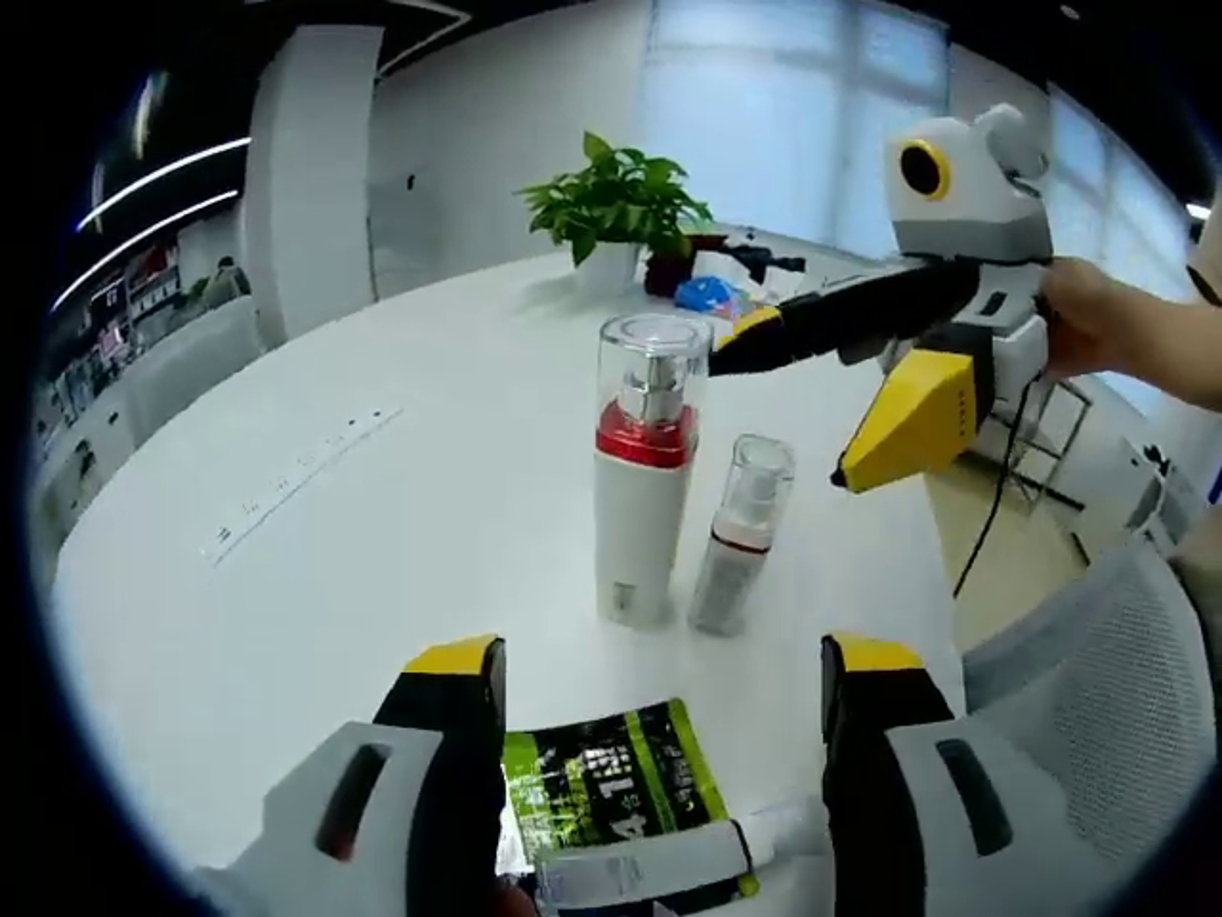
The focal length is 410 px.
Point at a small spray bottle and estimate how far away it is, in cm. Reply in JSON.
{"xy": [760, 469], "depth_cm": 15.6}
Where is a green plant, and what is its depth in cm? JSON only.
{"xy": [625, 199], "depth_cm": 67.8}
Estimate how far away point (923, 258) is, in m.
0.141
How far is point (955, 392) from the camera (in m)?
0.084
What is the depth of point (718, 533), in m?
0.175
